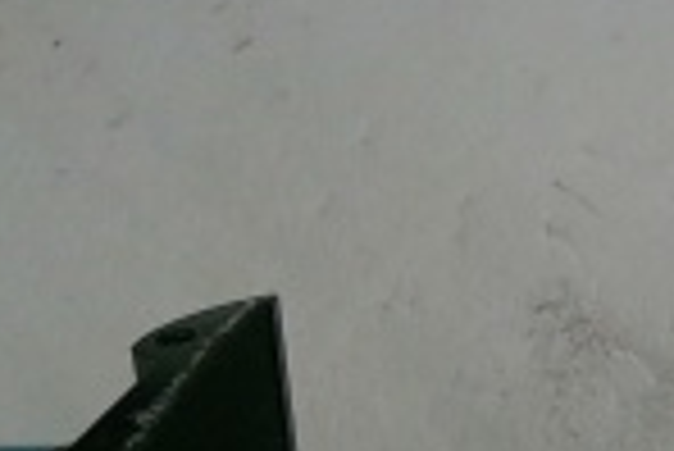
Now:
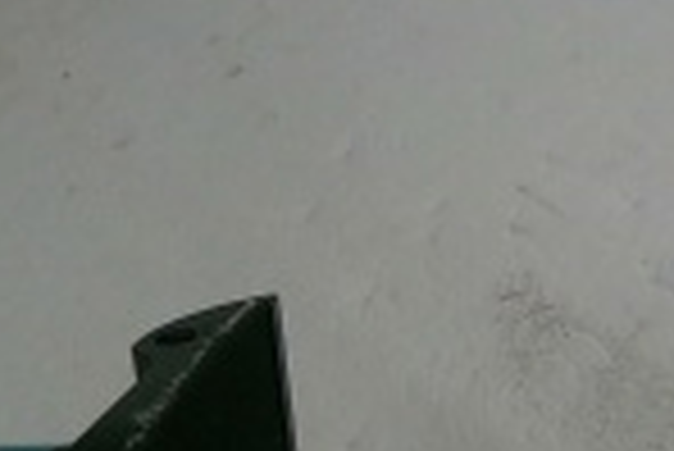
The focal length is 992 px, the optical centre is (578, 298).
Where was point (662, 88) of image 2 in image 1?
out of view
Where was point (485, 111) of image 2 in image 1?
[517, 95]
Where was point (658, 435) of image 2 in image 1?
out of view
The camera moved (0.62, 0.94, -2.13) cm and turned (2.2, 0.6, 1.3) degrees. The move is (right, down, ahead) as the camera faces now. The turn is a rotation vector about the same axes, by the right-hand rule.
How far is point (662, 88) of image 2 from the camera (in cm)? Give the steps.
Match in image 1: out of view, so can't triangulate
Depth by eye ≈ 23.5 cm
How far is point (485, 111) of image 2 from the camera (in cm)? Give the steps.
Match in image 1: (517, 95)
Lens distortion: small
With the camera's turn undone = (517, 95) rotated by (-2.2, -0.6, -1.3) degrees = (503, 136)
Shift in y = 136 - 111 = 25 px
Pixels from centre = 136 - 298 = -162 px
Depth = (focal length × move down - pixels from centre × move ahead) / shift = (992 × 0.94 - (-162) × (-2.13)) / 25 = (932.48 - 345.06) / 25 = 587.42 / 25 = 23.5 cm
